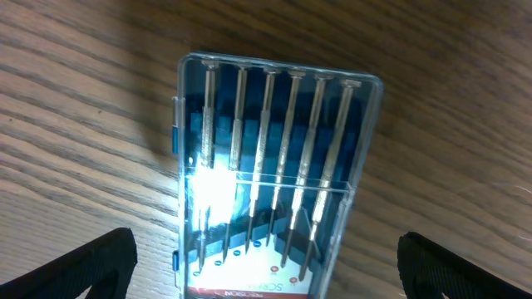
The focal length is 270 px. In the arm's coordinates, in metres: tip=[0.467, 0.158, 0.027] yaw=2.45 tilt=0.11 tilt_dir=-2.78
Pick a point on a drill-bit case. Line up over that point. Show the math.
Drill-bit case: at (222, 79)
Where the gripper would land: (263, 204)
Offset right in the image: about -0.015 m
Offset up in the image: about 0.054 m
Image right, in the arm's axes = (cos(yaw), sin(yaw)) = (cos(2.45), sin(2.45)) = (-0.770, 0.638)
Image up, in the arm's axes = (-sin(yaw), cos(yaw)) = (-0.638, -0.770)
Move = offset right * image right + offset up * image up = -0.015 * (-0.770, 0.638) + 0.054 * (-0.638, -0.770) = (-0.023, -0.051) m
Goal = tip + move = (0.467, 0.158) + (-0.023, -0.051) = (0.444, 0.107) m
Length of the move = sqrt((-0.023)^2 + (-0.051)^2) = 0.056 m
Already lined up (within 0.02 m)? 0.056 >= 0.02, so no
